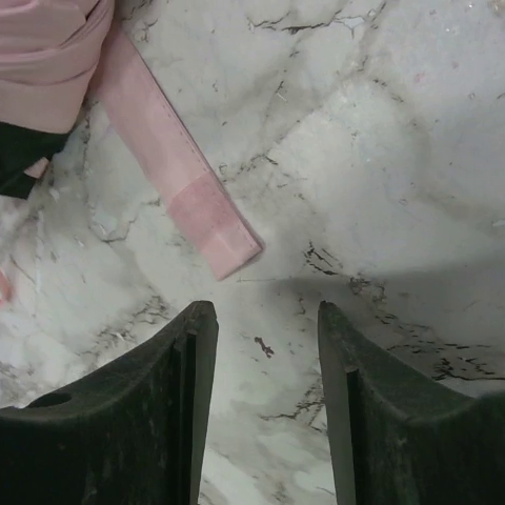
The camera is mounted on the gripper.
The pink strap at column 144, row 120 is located 86 mm from the end effector's fingertips.
